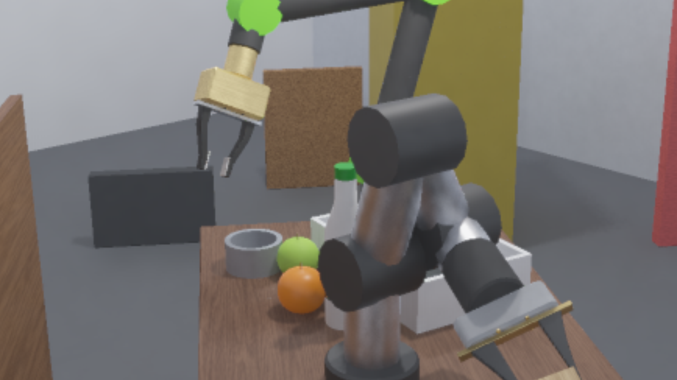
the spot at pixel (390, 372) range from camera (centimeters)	118
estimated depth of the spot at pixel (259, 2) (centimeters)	158
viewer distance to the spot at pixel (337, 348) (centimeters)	124
